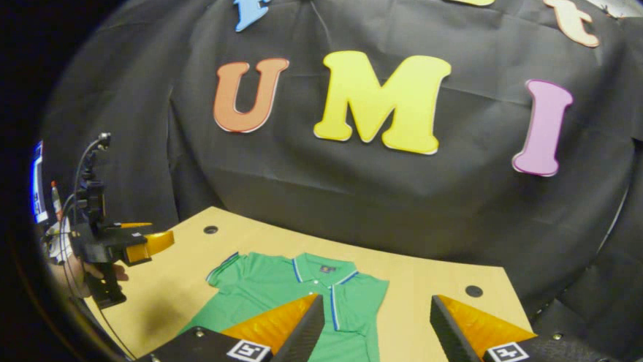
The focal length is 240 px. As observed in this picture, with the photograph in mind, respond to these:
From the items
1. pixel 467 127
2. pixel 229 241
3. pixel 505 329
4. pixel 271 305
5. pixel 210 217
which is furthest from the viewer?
pixel 210 217

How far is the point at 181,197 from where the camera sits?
37.62 inches

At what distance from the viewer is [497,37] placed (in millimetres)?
412

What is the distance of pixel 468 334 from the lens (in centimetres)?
7.0

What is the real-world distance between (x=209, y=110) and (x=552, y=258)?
4.543ft

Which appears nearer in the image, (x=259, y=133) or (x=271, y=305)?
(x=271, y=305)

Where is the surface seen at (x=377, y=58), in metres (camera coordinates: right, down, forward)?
(0.134, -0.399, 0.569)

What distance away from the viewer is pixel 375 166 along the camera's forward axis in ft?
2.09

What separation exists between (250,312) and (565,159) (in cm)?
92.4

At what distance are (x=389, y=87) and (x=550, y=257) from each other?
80.9 centimetres

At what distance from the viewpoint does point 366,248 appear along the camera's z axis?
725mm

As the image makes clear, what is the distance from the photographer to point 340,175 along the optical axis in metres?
0.68

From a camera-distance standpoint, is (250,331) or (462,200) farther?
(462,200)

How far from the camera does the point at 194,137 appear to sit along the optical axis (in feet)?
2.79

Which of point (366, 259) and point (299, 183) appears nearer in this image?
point (366, 259)

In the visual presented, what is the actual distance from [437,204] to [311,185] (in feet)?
1.25

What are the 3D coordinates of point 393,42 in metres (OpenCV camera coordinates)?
(0.173, -0.459, 0.542)

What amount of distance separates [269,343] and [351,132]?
62.3cm

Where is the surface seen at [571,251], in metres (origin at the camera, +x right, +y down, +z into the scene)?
(0.803, 0.262, 0.396)

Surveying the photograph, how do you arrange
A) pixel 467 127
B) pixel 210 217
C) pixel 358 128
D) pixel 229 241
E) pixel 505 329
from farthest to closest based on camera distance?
pixel 210 217
pixel 229 241
pixel 358 128
pixel 467 127
pixel 505 329

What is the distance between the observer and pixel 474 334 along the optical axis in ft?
0.22

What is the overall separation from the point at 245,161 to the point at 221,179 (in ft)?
0.54

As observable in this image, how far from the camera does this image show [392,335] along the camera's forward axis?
1.188ft
